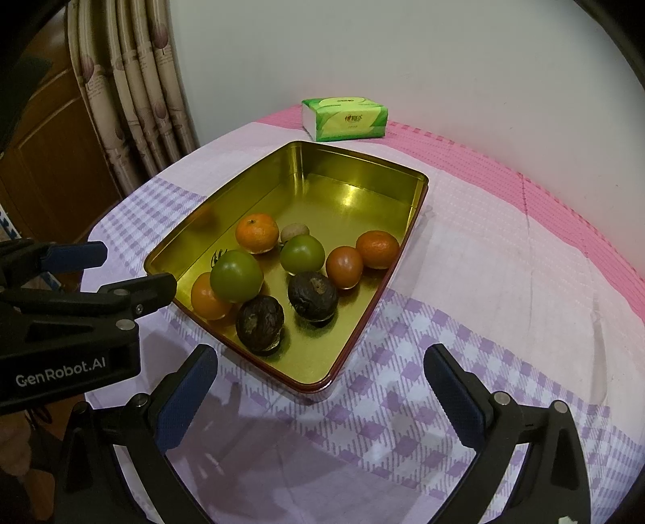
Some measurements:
Query: Depth reading at pixel x=235, y=263, in millimeters?
Result: 155
Query: Estimate depth: the gold tin at x=355, y=169. Give it in millimeters.
Result: 268
Query: Pixel x=394, y=403 — depth, in millimeters?
Result: 145
Query: Pixel x=176, y=362 is how far from the gold tin at x=355, y=169, in millimeters?
Result: 268
